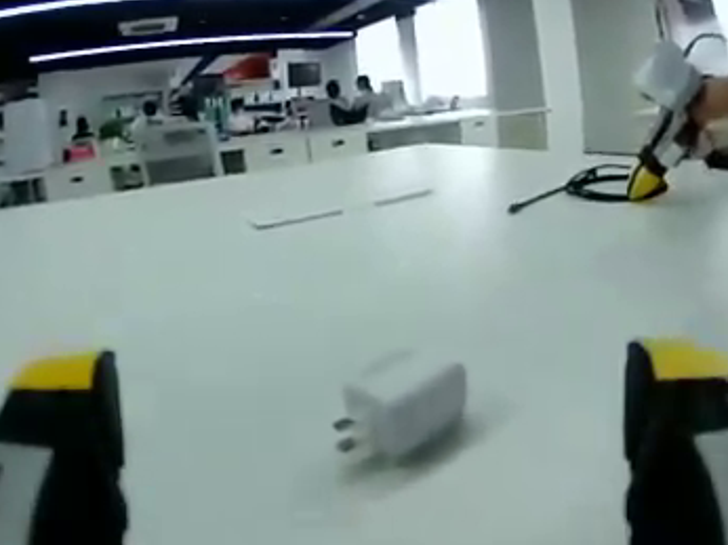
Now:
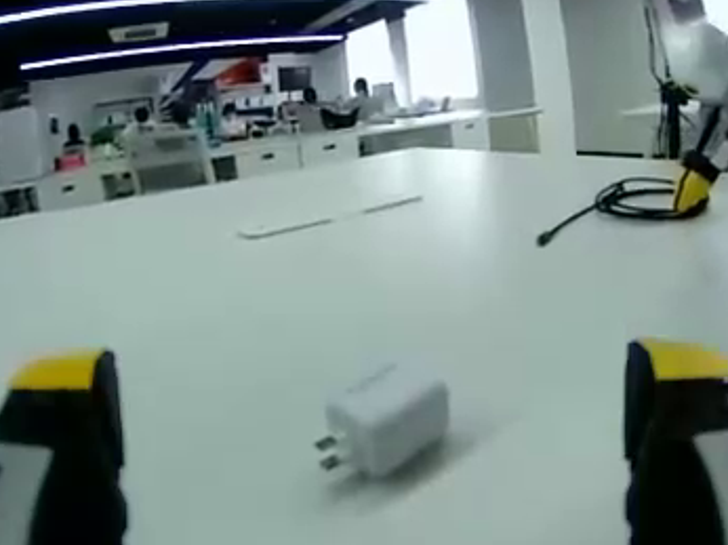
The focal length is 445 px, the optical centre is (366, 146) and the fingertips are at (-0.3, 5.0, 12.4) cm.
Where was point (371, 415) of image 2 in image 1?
[390, 394]
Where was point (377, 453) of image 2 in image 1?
[396, 433]
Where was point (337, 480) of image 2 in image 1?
[354, 463]
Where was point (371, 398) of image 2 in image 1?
[388, 379]
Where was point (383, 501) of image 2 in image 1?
[399, 485]
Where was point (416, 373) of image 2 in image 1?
[432, 356]
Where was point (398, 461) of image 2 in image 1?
[416, 443]
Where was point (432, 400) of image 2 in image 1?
[450, 380]
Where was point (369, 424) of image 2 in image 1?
[388, 403]
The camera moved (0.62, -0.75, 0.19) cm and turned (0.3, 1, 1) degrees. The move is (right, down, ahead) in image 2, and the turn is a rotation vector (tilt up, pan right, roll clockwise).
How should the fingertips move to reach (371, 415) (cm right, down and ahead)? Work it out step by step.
In image 1: (390, 394)
Lens distortion: too large to triangulate
Estimated depth ≈ 15.4 cm
Right of the camera ≈ 0.2 cm
Down from the camera ≈ 10.7 cm
Offset = (right, down, depth) - fingertips = (0.2, 10.7, 15.4) - (-0.3, 5.0, 12.4) = (0.5, 5.7, 3.0) cm
Between the fingers? no
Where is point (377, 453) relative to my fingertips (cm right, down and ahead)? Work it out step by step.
In image 1: (396, 433)
Lens distortion: too large to triangulate
Estimated depth ≈ 15.0 cm
Right of the camera ≈ 0.5 cm
Down from the camera ≈ 12.5 cm
Offset = (right, down, depth) - fingertips = (0.5, 12.5, 15.0) - (-0.3, 5.0, 12.4) = (0.8, 7.5, 2.6) cm
Between the fingers? no
